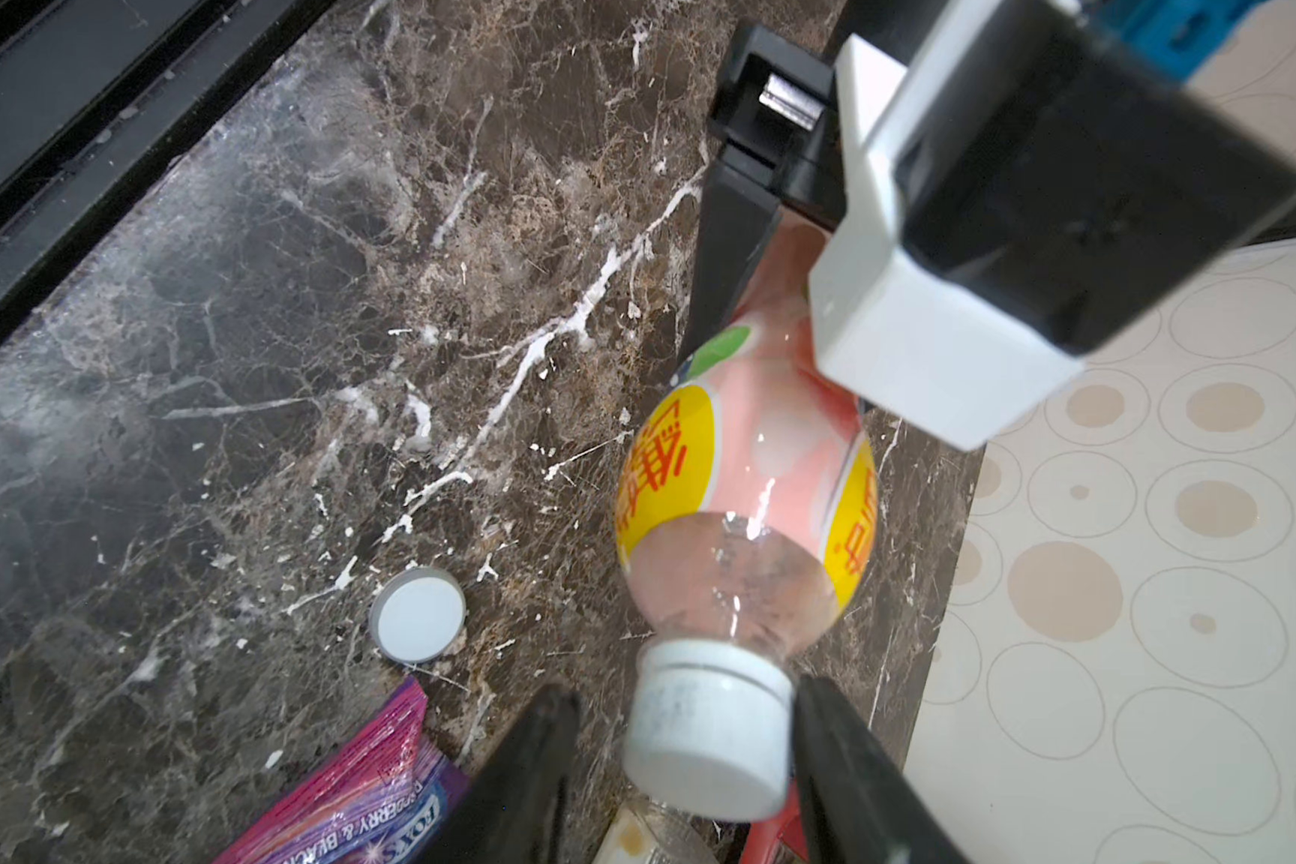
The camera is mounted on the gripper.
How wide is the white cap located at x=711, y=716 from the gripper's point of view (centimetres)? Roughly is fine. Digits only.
3
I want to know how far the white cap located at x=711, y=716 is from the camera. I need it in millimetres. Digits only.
84
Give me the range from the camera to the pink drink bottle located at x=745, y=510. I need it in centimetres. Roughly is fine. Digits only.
10
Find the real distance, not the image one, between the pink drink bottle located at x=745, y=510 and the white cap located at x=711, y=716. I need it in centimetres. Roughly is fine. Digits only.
3
